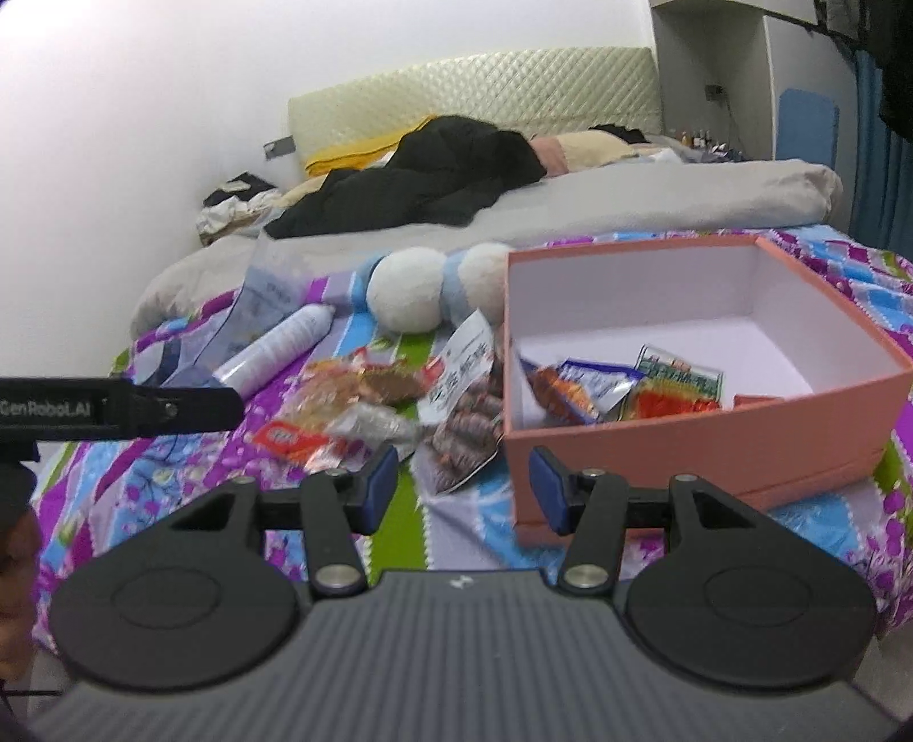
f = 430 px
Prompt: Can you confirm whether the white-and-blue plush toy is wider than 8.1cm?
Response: yes

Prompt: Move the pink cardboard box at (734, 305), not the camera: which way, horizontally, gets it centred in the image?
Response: left

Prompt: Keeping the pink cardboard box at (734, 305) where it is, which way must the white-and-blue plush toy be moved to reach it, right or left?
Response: right

